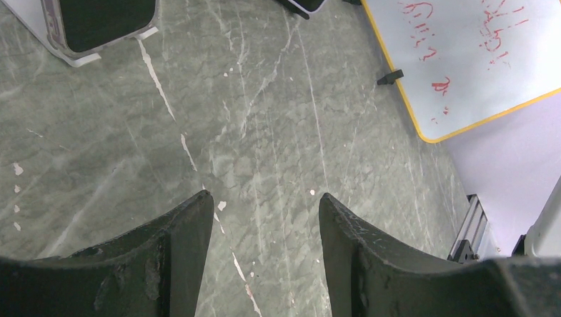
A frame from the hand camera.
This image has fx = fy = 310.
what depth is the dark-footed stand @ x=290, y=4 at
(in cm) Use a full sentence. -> The estimated depth of the dark-footed stand @ x=290, y=4 from the camera is 36.7 cm.
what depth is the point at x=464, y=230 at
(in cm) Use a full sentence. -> The estimated depth of the point at x=464, y=230 from the camera is 61.1 cm.
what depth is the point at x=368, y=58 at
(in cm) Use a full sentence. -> The estimated depth of the point at x=368, y=58 from the camera is 51.6 cm.
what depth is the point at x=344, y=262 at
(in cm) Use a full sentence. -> The estimated depth of the point at x=344, y=262 from the camera is 9.4 cm.
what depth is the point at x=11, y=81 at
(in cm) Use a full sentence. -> The estimated depth of the point at x=11, y=81 from the camera is 17.2 cm.
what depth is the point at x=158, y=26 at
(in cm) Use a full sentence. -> The estimated depth of the point at x=158, y=26 from the camera is 25.0 cm.
